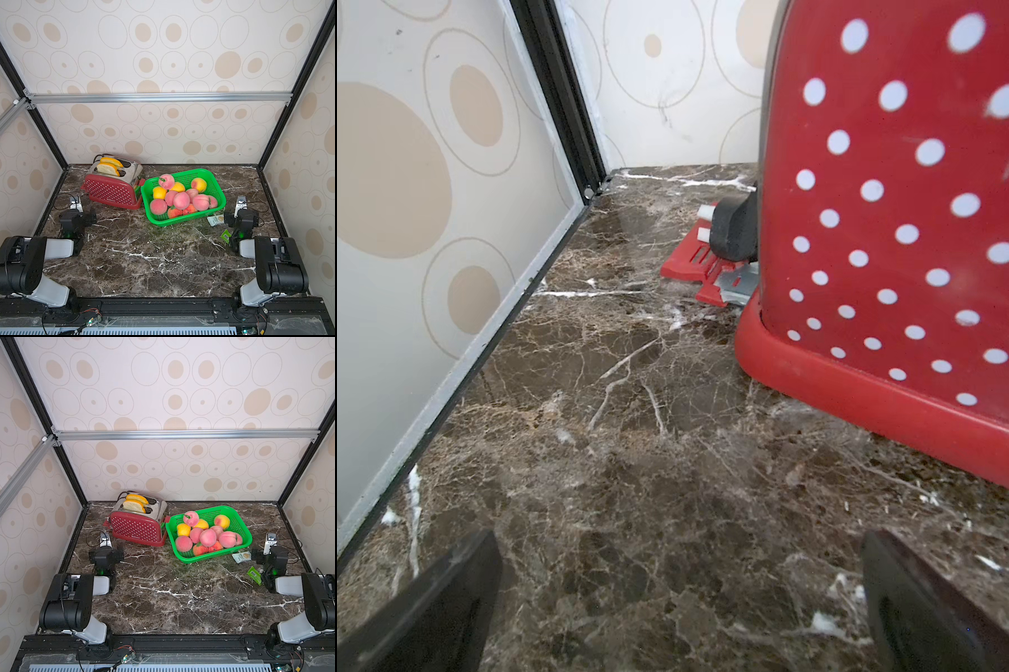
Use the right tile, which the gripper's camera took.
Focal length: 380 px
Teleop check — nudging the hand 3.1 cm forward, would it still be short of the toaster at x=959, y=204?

Yes.

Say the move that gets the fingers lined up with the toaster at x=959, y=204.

It needs 7.8 cm right and 7.1 cm up.

